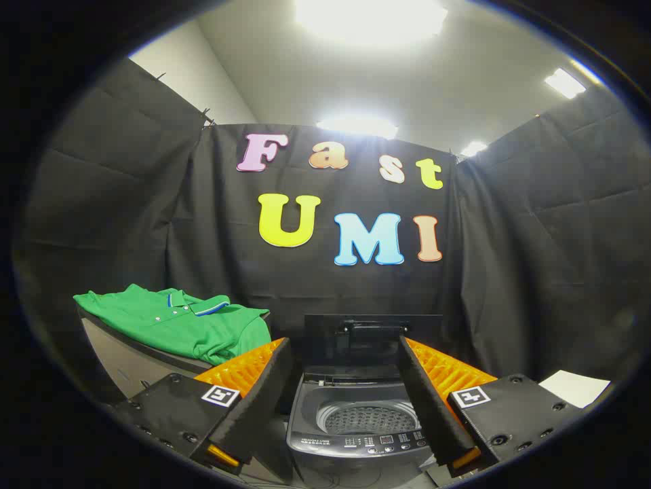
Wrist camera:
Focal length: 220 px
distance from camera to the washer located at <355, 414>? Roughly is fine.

roughly 41 centimeters

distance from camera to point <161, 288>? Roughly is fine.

roughly 84 centimeters

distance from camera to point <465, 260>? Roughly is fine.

roughly 103 centimeters

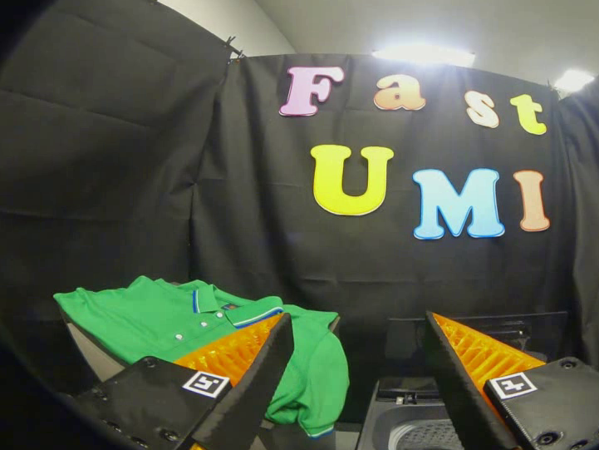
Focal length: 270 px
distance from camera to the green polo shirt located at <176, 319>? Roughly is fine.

roughly 34 centimeters

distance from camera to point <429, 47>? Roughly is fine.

roughly 193 centimeters

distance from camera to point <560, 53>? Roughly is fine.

roughly 116 centimeters

